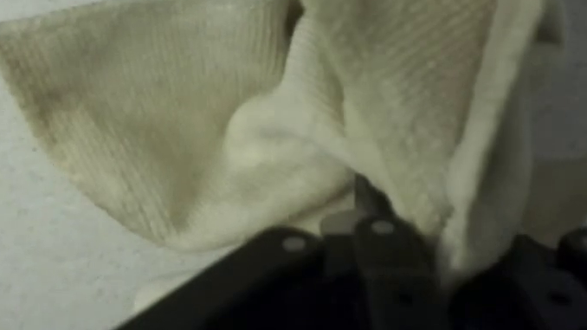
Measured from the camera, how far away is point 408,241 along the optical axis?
0.12 m

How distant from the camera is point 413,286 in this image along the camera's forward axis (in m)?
0.10

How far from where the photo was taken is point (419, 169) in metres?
0.13

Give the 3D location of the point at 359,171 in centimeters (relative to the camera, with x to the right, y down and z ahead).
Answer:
(1.6, 0.1, 15.1)

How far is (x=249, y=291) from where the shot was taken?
0.11 metres

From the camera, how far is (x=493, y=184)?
12.8 centimetres

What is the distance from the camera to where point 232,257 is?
11.8 centimetres

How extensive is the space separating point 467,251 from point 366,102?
36mm

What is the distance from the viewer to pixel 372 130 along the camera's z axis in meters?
0.13

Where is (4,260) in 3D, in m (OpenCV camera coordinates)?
(-0.159, 0.052, 0.350)

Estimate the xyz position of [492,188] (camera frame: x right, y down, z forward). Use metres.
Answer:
(0.039, 0.004, 0.127)

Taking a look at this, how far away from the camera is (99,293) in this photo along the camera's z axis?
1.157 feet

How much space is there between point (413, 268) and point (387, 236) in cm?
1.8

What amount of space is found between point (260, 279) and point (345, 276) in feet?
0.07

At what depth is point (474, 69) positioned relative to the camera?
0.424 ft
